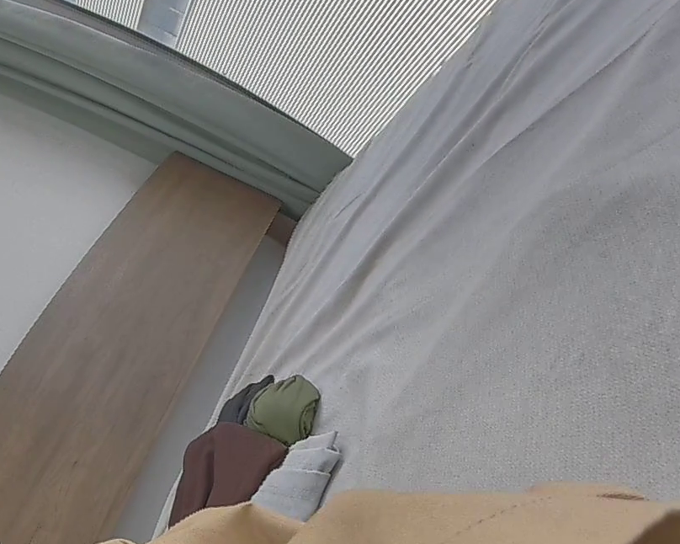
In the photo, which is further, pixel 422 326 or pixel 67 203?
pixel 67 203

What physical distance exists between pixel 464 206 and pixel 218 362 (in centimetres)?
80.5

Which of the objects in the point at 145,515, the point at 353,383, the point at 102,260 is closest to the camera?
the point at 353,383

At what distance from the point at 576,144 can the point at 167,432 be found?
3.005ft

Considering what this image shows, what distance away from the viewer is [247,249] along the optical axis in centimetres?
127.3

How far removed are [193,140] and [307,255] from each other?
575 millimetres

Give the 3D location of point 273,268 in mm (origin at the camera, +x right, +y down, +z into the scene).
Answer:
(-199, -15, 1353)

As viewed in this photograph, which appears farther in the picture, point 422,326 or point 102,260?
point 102,260

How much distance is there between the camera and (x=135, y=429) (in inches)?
33.03

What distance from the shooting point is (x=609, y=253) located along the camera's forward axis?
0.25 metres

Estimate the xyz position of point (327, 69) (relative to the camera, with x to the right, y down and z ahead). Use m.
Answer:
(-0.019, -0.557, 1.221)

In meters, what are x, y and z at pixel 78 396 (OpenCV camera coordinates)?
(-0.569, 0.246, 0.819)

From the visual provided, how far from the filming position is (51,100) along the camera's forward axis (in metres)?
1.27

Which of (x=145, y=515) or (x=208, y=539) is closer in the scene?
(x=208, y=539)

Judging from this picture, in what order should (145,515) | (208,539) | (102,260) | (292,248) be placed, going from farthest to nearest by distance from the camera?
(292,248), (102,260), (145,515), (208,539)

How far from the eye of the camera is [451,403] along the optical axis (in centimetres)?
28.5

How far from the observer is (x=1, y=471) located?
64.8 cm

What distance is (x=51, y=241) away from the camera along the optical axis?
1.06 metres

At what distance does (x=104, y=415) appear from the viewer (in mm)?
823

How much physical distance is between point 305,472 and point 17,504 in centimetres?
71.8

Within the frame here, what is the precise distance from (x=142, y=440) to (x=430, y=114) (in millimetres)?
866

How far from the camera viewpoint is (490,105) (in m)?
0.56

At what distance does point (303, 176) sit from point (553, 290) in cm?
113.9
